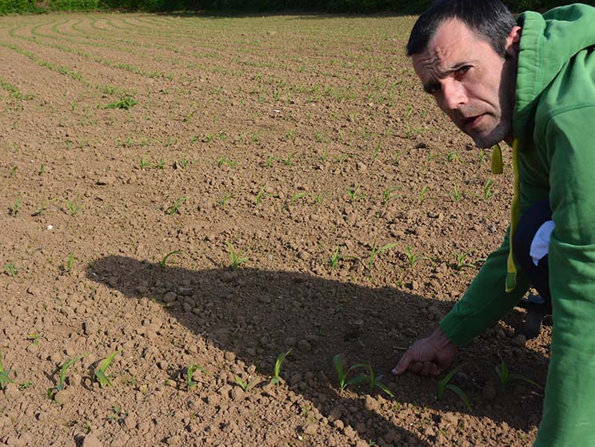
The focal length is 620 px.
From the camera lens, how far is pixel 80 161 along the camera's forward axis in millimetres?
4454

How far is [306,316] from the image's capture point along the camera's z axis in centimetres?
262

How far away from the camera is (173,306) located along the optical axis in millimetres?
2688

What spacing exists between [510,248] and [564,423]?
555 mm

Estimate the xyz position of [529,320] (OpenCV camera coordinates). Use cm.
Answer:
(83, 35, 229)

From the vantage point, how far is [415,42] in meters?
1.58

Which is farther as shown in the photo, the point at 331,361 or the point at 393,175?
the point at 393,175

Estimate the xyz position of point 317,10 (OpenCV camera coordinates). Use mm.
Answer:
(709, -7429, 21597)

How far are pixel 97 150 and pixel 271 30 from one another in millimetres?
10331

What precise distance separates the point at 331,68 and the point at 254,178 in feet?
14.4

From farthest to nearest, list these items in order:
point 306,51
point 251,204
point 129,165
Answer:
point 306,51 → point 129,165 → point 251,204

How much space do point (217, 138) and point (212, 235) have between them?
71.0 inches

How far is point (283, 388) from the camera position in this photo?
222 centimetres

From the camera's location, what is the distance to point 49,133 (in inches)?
203

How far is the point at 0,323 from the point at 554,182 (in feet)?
7.25

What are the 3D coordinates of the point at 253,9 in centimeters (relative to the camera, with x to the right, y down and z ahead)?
(-181, -873, 2509)

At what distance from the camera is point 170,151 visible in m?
4.66

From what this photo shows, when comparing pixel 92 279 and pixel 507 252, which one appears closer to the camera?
pixel 507 252

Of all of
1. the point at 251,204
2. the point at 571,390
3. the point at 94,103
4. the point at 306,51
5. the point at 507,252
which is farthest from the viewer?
the point at 306,51

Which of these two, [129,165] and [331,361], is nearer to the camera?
[331,361]

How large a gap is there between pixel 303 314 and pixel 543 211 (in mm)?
1188

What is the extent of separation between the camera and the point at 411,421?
2079mm

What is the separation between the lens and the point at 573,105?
132 centimetres
